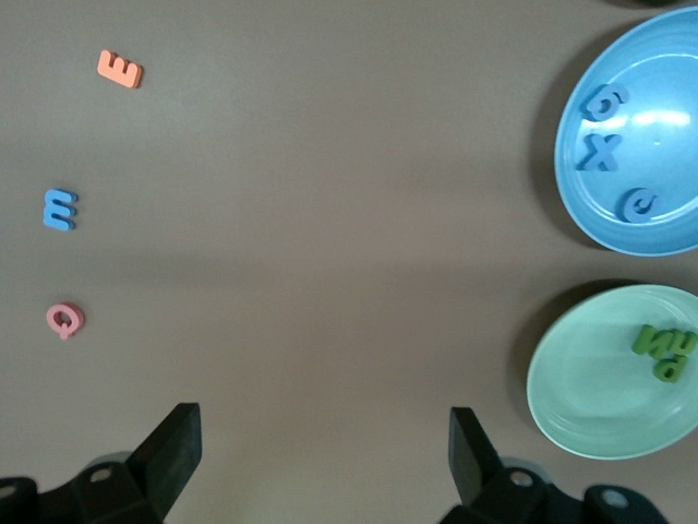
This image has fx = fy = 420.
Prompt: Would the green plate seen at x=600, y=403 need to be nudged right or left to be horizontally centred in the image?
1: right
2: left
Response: 2

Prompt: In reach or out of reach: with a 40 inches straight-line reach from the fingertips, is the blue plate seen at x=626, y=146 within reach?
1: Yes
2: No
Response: 1

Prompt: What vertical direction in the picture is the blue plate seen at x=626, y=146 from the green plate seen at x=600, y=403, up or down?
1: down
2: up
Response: 2

